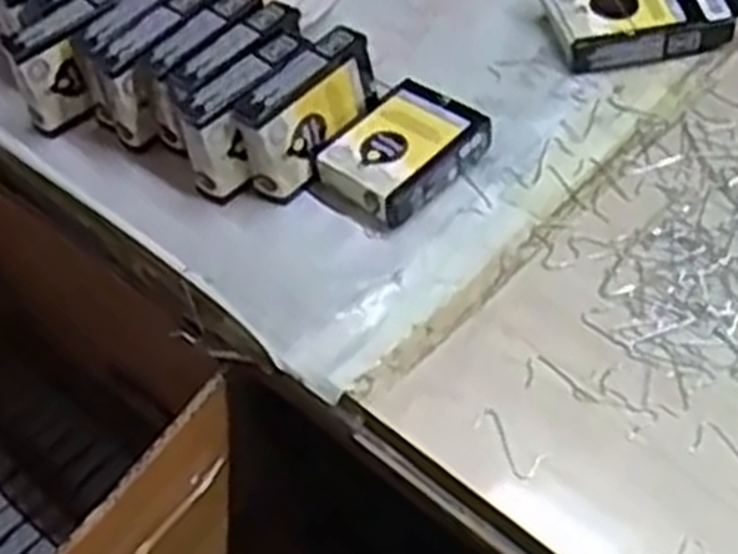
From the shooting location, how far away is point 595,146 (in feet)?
1.755

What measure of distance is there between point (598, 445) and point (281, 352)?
0.143m

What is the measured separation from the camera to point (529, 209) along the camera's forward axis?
20.27 inches

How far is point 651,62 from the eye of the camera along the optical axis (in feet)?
1.858

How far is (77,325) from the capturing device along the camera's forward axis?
2.418 ft

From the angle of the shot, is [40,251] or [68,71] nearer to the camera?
[68,71]

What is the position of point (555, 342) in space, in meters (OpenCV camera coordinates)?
(0.081, 0.028, 0.460)

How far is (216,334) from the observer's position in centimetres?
50.7

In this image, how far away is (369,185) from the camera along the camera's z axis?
506 mm

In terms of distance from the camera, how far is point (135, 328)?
72.2 centimetres

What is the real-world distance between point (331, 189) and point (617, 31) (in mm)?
176

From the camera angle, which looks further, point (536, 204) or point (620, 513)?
point (536, 204)

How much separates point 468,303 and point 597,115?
13.9 centimetres

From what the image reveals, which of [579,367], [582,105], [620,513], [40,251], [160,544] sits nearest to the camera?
[620,513]

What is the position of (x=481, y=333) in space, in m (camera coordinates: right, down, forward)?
(0.050, 0.025, 0.469)

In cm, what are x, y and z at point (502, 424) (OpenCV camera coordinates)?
(5.5, 6.0, 43.6)

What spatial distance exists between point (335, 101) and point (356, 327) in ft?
0.389

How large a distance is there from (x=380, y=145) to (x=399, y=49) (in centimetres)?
9.4

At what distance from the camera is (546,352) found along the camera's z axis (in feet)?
1.502

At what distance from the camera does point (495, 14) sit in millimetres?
609

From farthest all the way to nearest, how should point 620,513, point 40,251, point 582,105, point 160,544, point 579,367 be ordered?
point 40,251 > point 582,105 > point 160,544 > point 579,367 > point 620,513

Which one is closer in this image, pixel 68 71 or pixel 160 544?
pixel 160 544

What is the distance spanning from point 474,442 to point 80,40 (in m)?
0.293
